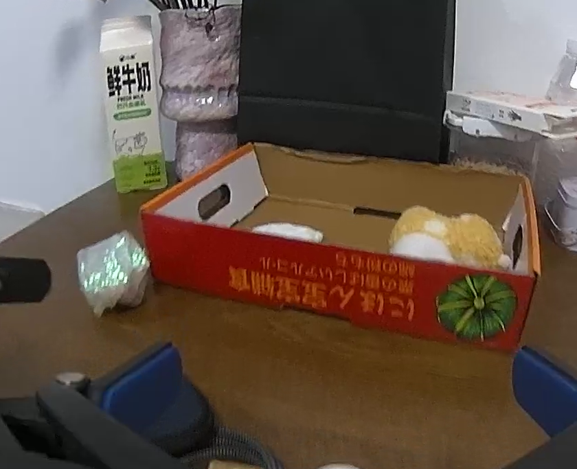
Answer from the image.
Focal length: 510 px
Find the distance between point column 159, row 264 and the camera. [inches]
17.5
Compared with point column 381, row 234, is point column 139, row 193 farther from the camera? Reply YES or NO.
YES.
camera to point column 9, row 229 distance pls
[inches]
42.9
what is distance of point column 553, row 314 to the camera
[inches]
15.5
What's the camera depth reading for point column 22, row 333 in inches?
15.3
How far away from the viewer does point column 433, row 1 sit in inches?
18.6
